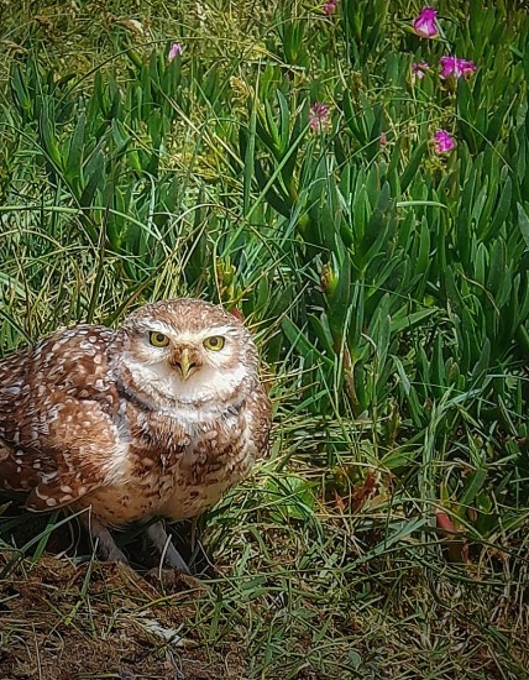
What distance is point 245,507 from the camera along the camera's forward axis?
2.60m

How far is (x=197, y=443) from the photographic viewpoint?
7.31 feet

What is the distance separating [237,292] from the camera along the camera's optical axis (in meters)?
2.87

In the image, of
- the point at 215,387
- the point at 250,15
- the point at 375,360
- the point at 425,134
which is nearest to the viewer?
the point at 215,387

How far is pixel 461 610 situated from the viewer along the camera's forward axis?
2426mm

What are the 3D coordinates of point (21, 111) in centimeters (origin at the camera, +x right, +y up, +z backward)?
(-69, 65, -342)

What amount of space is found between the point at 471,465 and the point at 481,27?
1735 millimetres

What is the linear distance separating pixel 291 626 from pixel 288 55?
2.06 m

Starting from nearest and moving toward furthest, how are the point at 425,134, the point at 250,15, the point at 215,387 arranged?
the point at 215,387 → the point at 425,134 → the point at 250,15

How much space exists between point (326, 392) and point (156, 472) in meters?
0.58

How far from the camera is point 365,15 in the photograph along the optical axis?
394cm

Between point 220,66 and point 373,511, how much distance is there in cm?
169

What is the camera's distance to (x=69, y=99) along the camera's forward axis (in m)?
3.44

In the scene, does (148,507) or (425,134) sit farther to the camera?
(425,134)

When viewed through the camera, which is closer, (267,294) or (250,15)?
(267,294)

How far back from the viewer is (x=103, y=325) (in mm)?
2774

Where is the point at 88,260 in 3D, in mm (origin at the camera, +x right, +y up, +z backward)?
(-430, 194, -2959)

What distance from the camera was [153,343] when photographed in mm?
2231

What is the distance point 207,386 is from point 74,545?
46 cm

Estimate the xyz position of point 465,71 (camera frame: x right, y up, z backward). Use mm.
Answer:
(580, 775, -3489)

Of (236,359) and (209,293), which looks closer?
(236,359)

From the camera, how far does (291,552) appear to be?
2.56 metres

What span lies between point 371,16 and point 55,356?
6.79ft
